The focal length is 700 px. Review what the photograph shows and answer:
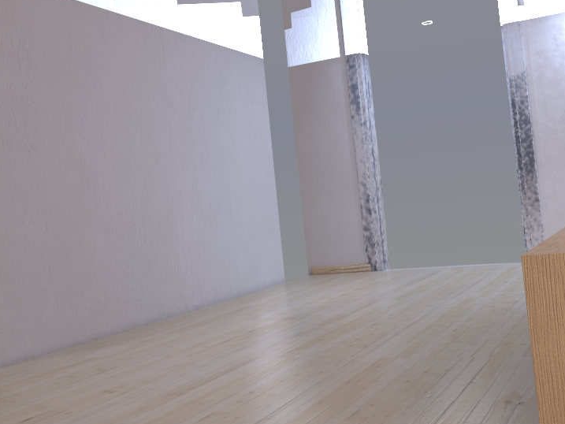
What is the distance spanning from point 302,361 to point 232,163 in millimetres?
1903

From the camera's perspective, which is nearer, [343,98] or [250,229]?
[250,229]

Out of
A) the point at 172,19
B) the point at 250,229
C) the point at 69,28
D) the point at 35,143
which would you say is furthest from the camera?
the point at 250,229

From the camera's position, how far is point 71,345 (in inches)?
102

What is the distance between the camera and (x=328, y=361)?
73.7 inches

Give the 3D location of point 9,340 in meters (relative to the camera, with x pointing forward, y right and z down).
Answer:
(2.34, -0.89, 0.42)

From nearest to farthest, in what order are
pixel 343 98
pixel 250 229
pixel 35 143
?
pixel 35 143, pixel 250 229, pixel 343 98

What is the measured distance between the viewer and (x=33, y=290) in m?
2.45

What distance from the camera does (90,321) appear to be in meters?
2.67

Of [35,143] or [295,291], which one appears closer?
[35,143]

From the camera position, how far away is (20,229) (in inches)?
95.2

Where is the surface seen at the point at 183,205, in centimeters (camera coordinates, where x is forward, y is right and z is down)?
(325, -46, -3)

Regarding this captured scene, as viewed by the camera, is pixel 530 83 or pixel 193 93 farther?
pixel 530 83

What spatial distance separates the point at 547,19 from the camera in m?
3.64

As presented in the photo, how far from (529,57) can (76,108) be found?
2383 mm

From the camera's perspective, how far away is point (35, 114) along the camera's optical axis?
2517 mm

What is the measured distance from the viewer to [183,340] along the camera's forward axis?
2449 millimetres

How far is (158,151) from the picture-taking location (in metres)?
3.12

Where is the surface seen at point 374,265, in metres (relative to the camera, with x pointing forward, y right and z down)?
(4.15, 0.55, 0.32)

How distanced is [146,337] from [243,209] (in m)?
1.24

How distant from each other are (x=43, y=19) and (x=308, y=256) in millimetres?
2286

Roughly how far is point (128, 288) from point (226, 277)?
73 cm

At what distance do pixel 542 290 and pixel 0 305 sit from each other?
6.06 feet
